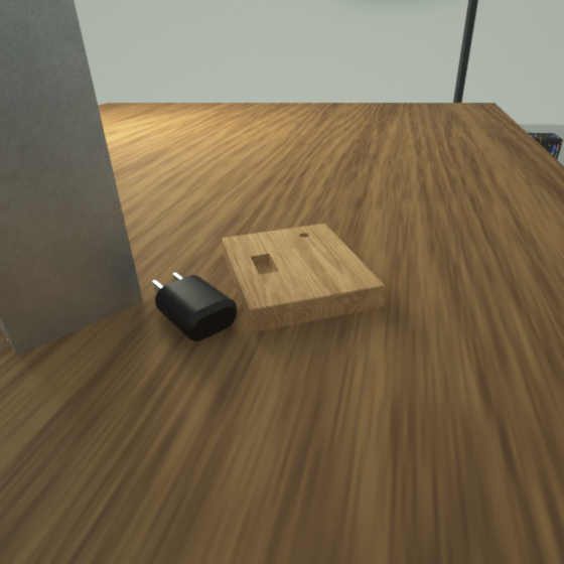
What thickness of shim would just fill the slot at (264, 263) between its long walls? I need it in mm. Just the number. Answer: 12
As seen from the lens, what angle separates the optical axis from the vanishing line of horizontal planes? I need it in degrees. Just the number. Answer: 30
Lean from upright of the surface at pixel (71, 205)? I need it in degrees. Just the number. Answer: 0
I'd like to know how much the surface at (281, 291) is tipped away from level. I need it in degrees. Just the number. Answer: 0
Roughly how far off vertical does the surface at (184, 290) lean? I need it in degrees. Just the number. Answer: 90
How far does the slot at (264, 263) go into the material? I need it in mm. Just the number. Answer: 6
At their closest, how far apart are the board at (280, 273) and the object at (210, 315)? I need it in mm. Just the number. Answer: 5
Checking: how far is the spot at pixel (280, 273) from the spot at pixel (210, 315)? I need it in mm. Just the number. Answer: 52
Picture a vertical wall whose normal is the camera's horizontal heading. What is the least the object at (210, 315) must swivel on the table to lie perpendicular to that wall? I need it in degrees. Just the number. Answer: 38
